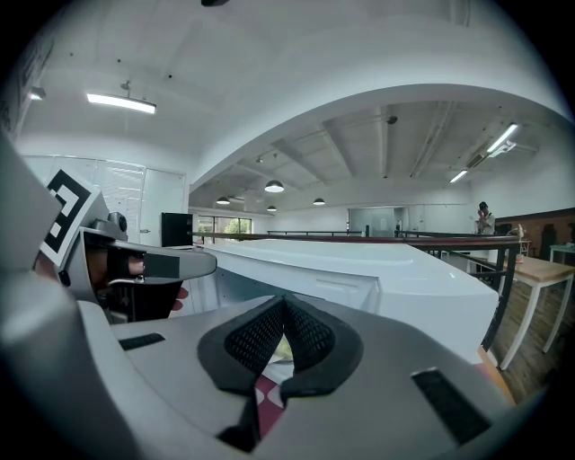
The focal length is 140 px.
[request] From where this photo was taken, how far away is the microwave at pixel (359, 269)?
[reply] About 12.8 centimeters.
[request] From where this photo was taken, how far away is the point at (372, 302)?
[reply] About 9.7 centimeters.
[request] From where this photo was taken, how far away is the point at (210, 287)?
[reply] About 30.0 centimeters.
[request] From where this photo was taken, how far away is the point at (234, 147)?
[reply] About 178.1 centimeters.
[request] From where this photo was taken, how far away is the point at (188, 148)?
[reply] About 265.6 centimeters.
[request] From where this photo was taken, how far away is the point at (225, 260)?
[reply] About 23.2 centimeters.
